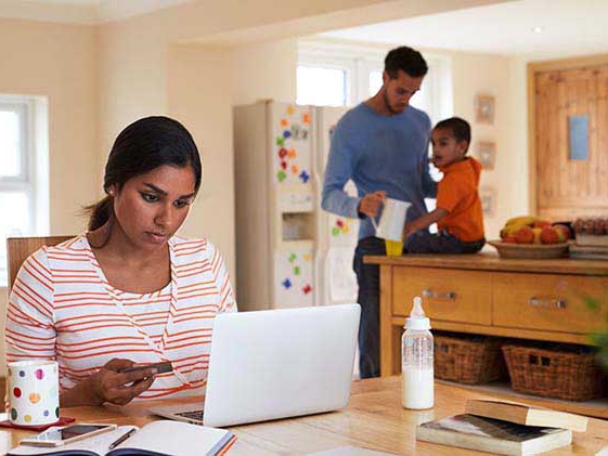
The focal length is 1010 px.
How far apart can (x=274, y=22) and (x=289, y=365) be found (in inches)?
129

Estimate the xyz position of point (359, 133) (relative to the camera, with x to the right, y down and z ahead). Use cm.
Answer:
(22, -38, 405)

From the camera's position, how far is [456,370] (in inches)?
142

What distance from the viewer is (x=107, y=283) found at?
2.20 meters

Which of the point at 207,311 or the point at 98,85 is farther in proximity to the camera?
the point at 98,85

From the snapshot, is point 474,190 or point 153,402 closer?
point 153,402

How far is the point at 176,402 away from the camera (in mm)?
2008

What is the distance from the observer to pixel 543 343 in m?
3.47

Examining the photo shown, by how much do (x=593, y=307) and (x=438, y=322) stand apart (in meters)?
3.20

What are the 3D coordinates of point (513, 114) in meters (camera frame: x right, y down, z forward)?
(1.85, -1.00, 8.94)

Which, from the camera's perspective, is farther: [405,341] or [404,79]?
[404,79]

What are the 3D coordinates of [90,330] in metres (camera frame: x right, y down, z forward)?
(-0.45, 0.22, 2.14)

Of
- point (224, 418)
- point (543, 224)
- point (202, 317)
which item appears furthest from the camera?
point (543, 224)

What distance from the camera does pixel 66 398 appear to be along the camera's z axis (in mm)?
2072

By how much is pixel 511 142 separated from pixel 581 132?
0.62 meters

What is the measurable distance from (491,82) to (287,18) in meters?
4.32

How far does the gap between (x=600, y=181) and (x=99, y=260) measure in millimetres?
6969

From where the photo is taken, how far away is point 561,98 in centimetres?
874

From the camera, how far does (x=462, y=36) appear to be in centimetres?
772

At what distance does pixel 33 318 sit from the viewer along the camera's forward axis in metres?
2.13

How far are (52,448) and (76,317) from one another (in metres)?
0.62

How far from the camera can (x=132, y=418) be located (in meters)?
1.88

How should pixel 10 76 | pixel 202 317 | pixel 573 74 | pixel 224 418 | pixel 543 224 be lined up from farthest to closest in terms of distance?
pixel 573 74, pixel 10 76, pixel 543 224, pixel 202 317, pixel 224 418
